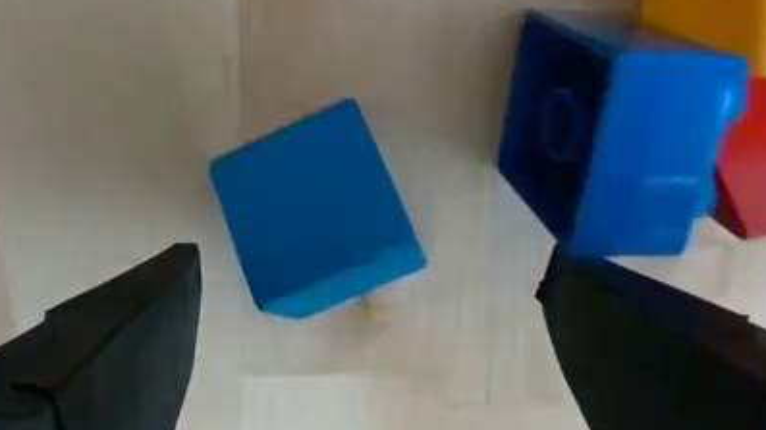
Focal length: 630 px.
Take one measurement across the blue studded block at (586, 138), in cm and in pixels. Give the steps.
True size ~ 3.6 cm
Opposite edges: (504, 118), (714, 169)
Apparent size = sqrt((714 - 504)**2 + (169 - 118)**2) = 216 px
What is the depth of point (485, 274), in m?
0.14
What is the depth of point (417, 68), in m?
0.12
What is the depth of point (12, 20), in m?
0.11
